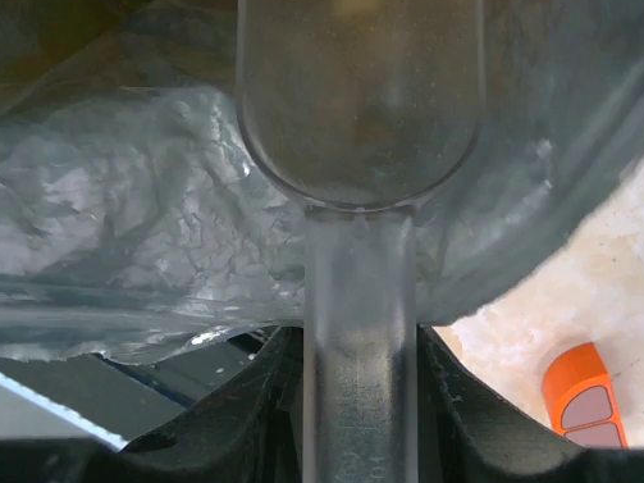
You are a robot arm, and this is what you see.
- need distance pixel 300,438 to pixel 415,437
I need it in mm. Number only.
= 24
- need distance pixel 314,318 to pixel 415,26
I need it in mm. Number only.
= 67
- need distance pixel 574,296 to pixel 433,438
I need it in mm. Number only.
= 259
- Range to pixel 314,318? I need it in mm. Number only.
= 116
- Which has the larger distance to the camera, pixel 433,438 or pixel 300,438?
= pixel 300,438
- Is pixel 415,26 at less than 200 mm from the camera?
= yes
